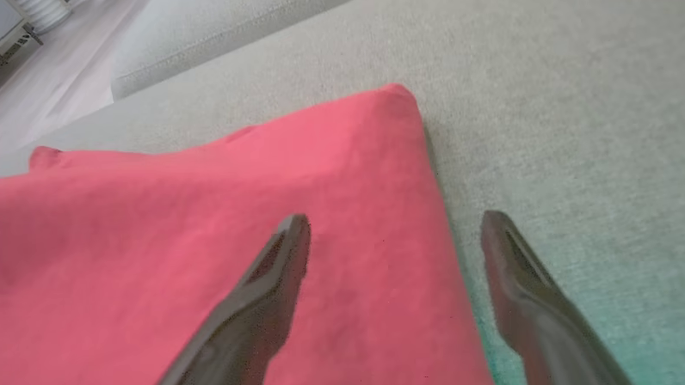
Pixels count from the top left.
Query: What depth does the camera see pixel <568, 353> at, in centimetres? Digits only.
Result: 6
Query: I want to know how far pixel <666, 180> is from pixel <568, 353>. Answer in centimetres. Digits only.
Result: 9
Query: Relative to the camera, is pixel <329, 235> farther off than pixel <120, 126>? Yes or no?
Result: no
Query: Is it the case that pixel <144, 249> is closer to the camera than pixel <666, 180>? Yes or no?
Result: no
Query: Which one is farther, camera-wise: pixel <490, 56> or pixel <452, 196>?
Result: pixel <490, 56>
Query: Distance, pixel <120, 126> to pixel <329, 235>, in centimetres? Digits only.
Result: 27
